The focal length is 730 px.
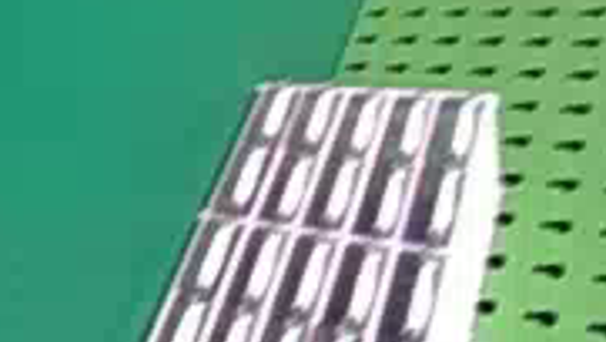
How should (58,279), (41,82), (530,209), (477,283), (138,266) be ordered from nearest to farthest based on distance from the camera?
1. (41,82)
2. (58,279)
3. (138,266)
4. (477,283)
5. (530,209)

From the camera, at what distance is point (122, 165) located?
0.541m

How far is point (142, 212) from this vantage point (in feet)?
1.880

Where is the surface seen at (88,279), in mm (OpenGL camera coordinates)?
(-158, -81, -516)

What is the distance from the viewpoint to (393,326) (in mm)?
558

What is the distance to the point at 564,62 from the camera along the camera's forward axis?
34.90 inches

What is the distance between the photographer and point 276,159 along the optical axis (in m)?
0.678

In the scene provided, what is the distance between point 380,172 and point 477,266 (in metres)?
0.133

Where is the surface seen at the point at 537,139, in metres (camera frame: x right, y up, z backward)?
(0.239, 0.033, -0.829)

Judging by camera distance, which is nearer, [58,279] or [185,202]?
[58,279]

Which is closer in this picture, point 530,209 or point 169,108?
point 169,108

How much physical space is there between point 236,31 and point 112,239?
25.5cm

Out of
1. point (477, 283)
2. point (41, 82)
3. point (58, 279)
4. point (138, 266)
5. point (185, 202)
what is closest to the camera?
point (41, 82)

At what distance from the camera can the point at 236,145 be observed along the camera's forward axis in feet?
2.281

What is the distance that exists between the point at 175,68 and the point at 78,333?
0.755ft

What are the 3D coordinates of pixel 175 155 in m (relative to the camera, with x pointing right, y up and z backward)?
(-0.110, 0.013, -0.612)

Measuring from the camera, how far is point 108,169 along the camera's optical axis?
0.523m

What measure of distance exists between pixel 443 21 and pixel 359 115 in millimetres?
340

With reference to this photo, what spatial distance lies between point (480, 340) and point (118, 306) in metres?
0.337

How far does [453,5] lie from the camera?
3.249ft

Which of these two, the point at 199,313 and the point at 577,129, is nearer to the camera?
the point at 199,313

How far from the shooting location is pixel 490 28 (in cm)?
94.5

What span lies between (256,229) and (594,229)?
32.9 cm
